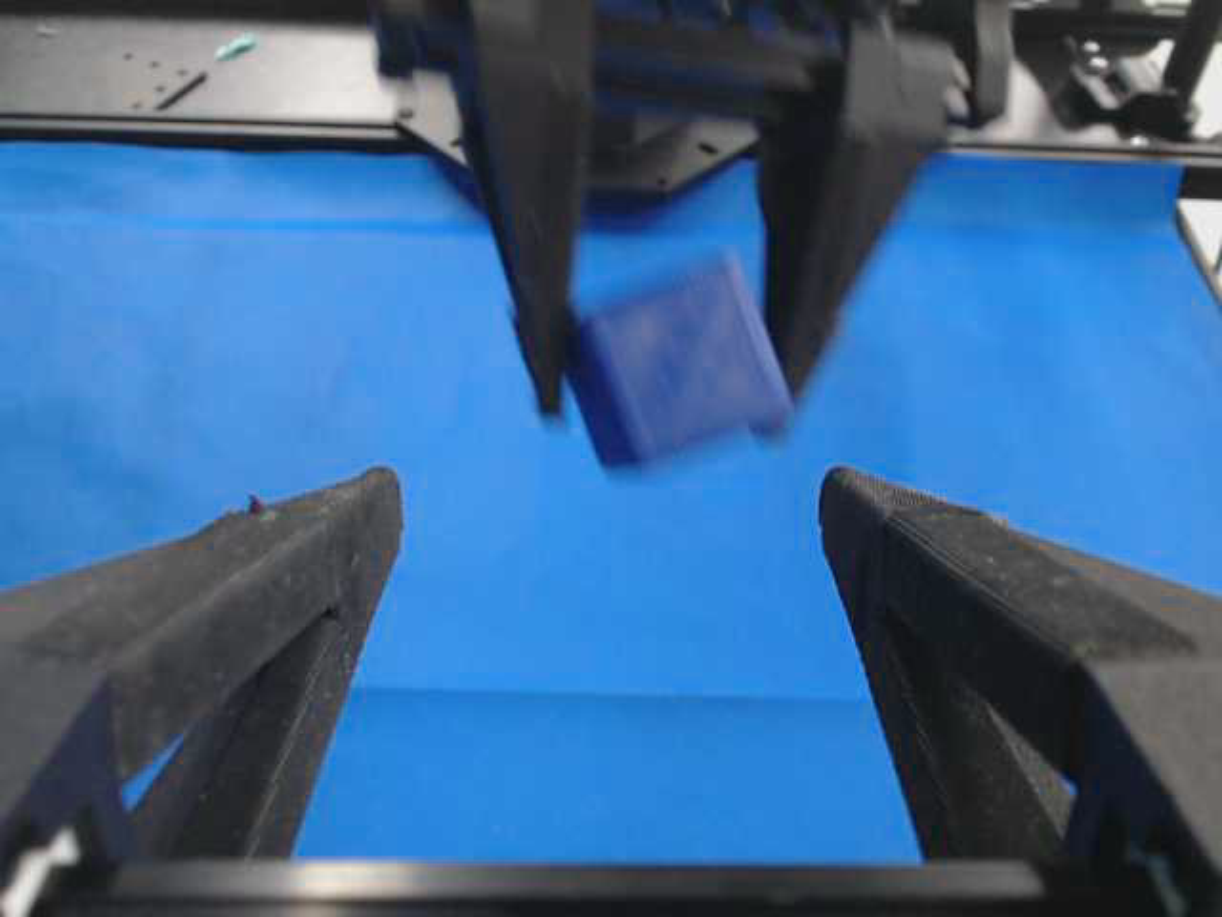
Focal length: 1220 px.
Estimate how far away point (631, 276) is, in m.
0.58
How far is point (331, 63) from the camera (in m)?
0.71
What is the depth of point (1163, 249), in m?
0.62
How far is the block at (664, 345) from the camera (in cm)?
19.5
